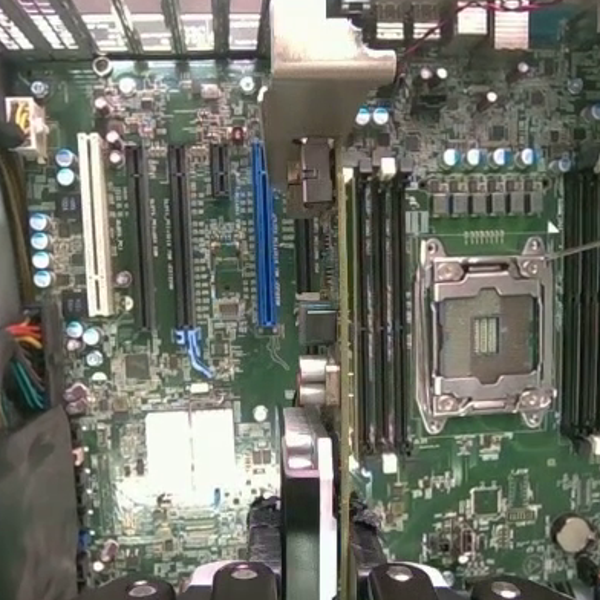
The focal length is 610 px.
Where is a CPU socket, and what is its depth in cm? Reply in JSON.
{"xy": [485, 313], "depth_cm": 31.7}
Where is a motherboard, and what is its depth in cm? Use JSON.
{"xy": [495, 159], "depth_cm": 30.5}
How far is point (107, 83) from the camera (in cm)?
29.1
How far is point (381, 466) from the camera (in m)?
0.307
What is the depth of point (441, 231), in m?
0.312
